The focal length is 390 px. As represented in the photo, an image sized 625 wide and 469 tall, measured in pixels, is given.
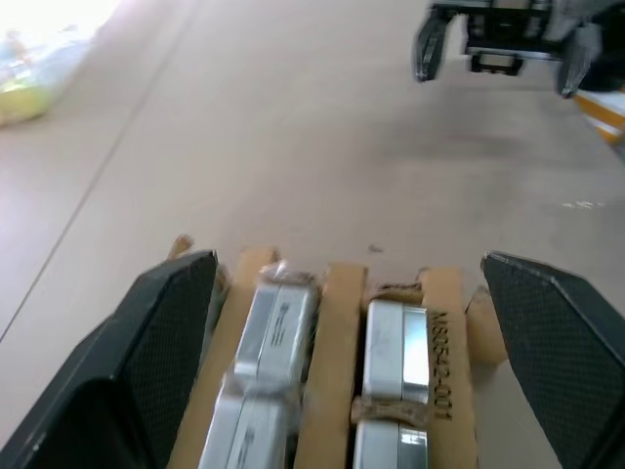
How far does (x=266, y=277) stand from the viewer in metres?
0.169

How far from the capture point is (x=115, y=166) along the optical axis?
325 mm

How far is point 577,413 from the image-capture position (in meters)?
0.067

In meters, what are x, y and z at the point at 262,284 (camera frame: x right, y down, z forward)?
(-0.022, 0.020, 0.167)

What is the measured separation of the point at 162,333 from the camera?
6.8cm

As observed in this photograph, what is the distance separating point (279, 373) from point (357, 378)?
0.033 m

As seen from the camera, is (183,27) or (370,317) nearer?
(370,317)

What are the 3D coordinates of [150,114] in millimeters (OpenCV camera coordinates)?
(-159, -120, 372)

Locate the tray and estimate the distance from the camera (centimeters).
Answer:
[343,292], 17.6 centimeters

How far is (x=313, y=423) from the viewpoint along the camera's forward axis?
0.143 metres

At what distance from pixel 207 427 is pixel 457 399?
0.308ft

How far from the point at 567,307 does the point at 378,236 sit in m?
0.175

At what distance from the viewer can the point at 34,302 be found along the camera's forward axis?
0.237m

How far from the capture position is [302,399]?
14.5 cm

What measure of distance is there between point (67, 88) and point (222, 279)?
376 mm

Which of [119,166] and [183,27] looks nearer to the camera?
[119,166]

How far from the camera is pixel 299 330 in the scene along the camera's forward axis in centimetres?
15.2

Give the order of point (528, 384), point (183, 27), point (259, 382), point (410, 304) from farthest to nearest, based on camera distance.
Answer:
point (183, 27), point (410, 304), point (259, 382), point (528, 384)
